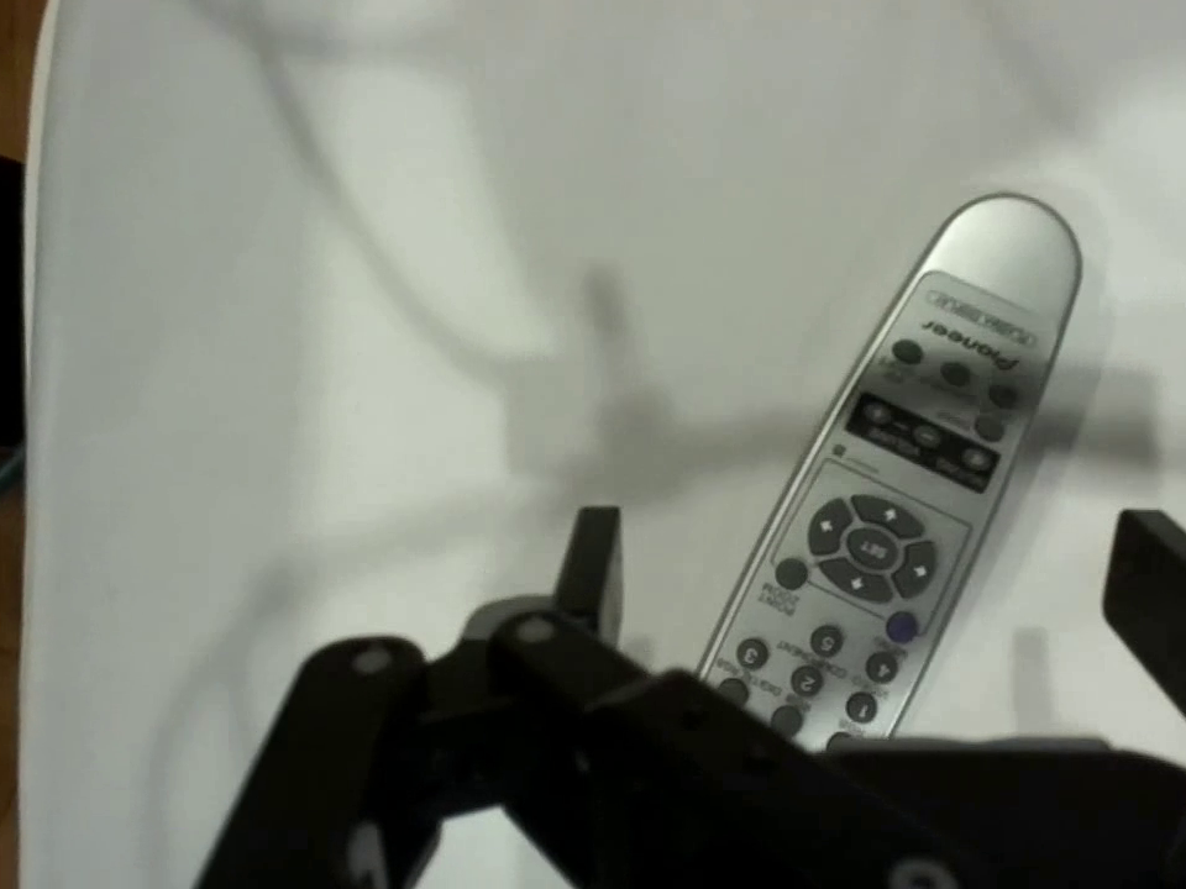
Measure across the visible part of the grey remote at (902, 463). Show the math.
Physical span: about 4.5 cm
Opposite edges: (821, 423), (997, 510)
Span in the image = sqrt((997 - 821)^2 + (510 - 423)^2) = 196 px
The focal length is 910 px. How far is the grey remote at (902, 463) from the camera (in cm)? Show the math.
Depth = focal length * physical span / span in the image = 910 * 4.5 / 196 = 20.9 cm
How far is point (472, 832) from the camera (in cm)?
23.6
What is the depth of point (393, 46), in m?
0.25
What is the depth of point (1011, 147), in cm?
23.1
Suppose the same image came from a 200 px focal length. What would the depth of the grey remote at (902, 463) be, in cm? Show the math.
Depth = focal length * physical span / span in the image = 200 * 4.5 / 196 = 4.6 cm
